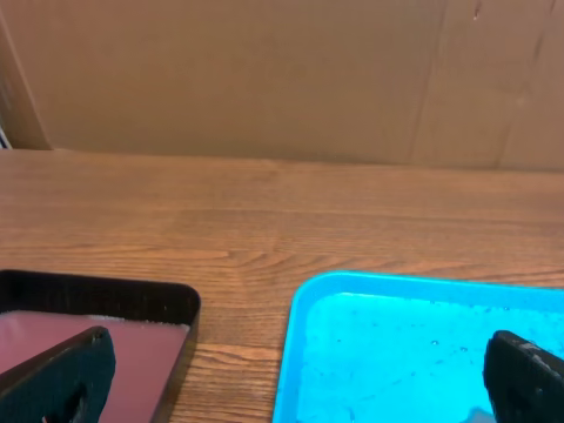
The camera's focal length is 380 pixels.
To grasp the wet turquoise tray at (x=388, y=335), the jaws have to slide right.
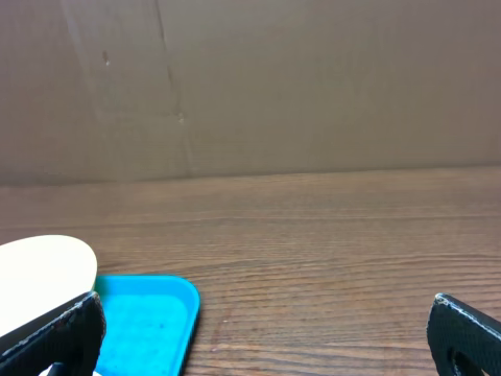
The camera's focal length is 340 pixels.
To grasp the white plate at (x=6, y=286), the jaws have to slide left.
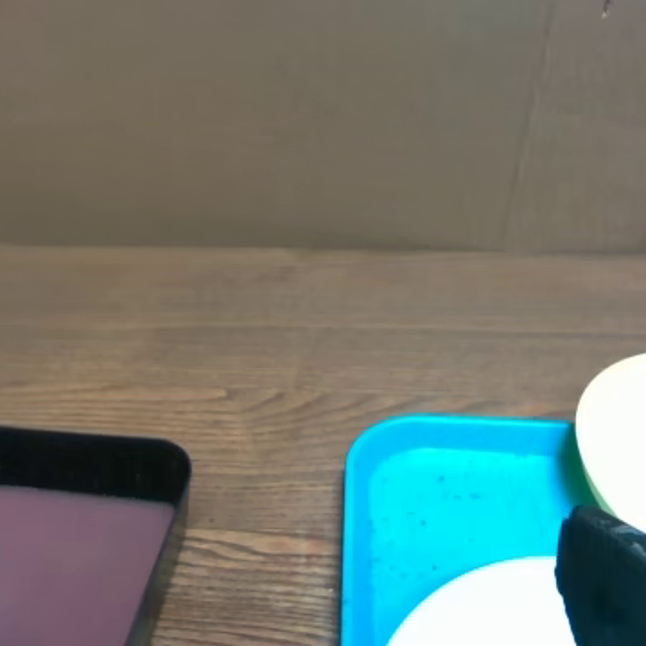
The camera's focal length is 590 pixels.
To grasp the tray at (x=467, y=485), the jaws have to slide right.
